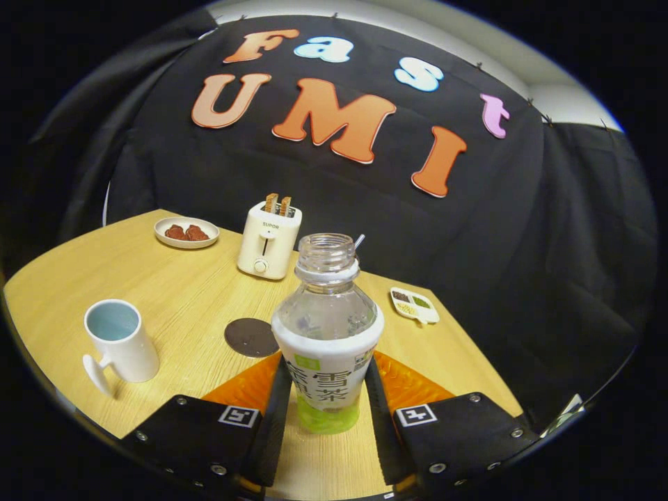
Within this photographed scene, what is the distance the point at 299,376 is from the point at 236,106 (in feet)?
3.09

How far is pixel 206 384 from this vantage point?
0.659ft

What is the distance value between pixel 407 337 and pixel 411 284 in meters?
0.41

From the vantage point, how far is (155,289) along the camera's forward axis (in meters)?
0.34

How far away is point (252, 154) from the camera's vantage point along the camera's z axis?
2.282ft

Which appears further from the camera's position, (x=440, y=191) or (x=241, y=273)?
(x=440, y=191)

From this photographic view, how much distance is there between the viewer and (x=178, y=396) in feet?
0.20

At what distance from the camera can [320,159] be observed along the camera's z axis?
703 millimetres

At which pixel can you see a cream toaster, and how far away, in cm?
(268,239), 49.7 cm

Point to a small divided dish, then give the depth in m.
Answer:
[415,305], 0.646 m

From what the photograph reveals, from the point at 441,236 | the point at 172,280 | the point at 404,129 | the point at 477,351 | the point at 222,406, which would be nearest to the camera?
the point at 222,406

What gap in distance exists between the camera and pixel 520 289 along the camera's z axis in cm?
72.7

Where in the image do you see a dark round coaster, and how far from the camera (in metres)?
(252, 337), 0.312 metres

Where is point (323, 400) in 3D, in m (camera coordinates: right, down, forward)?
(-0.006, 0.108, 0.114)

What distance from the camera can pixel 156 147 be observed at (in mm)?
670

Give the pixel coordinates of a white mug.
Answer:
[120, 341]

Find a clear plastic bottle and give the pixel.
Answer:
[327, 314]

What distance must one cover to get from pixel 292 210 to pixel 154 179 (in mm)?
709

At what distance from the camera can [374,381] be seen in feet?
0.33

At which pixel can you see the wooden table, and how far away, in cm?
(184, 277), 40.9 cm

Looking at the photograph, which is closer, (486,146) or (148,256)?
(148,256)

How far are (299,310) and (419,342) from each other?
0.49 metres

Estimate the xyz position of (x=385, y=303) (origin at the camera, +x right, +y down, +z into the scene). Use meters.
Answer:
(0.153, 0.178, 0.643)
